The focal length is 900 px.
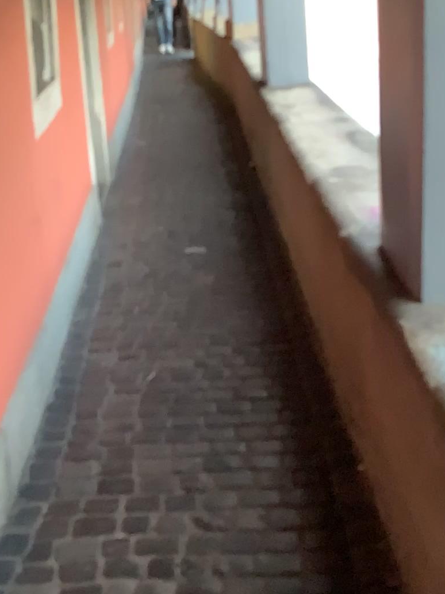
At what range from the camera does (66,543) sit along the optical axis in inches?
91.5

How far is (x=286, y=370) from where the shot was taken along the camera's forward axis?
3.23 metres

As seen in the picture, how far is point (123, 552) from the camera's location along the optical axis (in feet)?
7.51

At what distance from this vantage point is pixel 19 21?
9.67 feet

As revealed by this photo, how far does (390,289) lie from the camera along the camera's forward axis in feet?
7.14

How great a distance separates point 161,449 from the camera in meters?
2.76

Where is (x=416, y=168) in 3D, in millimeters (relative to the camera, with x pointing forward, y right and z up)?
(2083, 450, 299)

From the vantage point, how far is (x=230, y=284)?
162 inches

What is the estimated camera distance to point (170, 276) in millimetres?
4274

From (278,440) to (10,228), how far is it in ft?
3.41

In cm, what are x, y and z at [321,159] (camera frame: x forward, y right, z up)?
(396, 44, 61)

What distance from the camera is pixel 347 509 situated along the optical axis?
2.44 m

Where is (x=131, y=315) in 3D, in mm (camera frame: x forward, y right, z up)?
(3822, -385, -75)
